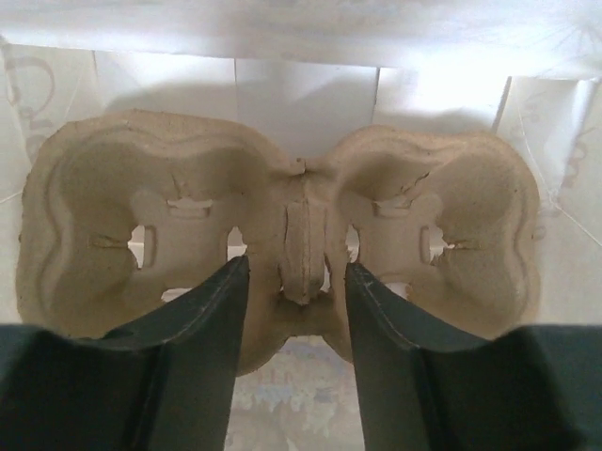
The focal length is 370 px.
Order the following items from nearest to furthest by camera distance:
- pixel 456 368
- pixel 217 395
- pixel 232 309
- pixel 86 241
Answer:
pixel 456 368, pixel 217 395, pixel 232 309, pixel 86 241

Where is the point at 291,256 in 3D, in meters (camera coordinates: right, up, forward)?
(-0.005, -0.013, 0.151)

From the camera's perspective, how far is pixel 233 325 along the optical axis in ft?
0.401

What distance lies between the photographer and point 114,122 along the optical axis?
5.50 inches

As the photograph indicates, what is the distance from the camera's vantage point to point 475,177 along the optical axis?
0.162 m

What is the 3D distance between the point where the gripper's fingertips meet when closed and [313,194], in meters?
0.031

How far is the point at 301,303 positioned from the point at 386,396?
0.072 m

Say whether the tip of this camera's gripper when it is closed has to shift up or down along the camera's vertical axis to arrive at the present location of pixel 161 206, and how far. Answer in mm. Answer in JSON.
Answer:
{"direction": "up", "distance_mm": 26}

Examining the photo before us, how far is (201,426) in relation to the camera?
8.7 centimetres

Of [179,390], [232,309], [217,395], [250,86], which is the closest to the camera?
[179,390]

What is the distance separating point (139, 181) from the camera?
6.22 inches

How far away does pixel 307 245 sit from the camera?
0.151 meters

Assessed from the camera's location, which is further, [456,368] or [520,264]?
[520,264]

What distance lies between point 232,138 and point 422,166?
80mm

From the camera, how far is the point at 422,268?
182mm

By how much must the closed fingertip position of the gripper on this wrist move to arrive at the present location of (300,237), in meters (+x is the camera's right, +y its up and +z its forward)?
(0.002, 0.013, 0.001)

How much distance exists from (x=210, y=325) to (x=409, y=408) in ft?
0.162

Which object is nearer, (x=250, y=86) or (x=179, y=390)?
(x=179, y=390)

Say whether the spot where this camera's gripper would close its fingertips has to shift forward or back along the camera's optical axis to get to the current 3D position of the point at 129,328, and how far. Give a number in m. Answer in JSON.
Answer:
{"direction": "back", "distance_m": 0.072}

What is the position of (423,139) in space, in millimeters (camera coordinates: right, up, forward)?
(50, 35, 151)

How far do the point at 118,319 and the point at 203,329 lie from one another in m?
0.096

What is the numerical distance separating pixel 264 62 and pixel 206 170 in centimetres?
6.4

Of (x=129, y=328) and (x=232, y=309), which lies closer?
(x=129, y=328)

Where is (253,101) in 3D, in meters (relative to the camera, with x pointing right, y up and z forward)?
(-0.025, 0.063, 0.186)

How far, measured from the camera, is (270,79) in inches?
7.14

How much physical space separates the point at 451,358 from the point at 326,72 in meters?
0.161

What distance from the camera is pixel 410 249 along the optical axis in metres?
0.182
